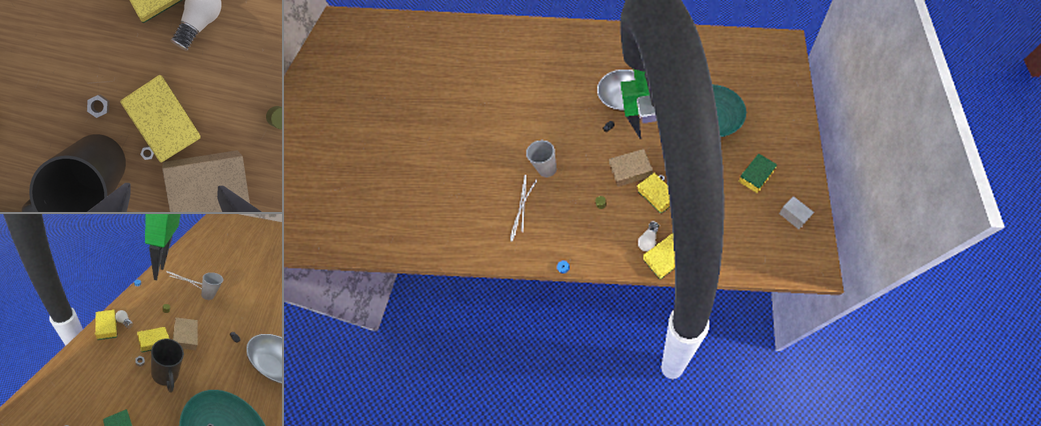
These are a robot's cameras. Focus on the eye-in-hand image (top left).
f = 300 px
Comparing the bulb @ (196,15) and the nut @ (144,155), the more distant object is the nut.
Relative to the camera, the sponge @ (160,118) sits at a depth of 36.0 cm.
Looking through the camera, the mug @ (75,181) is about 40.2 cm away.
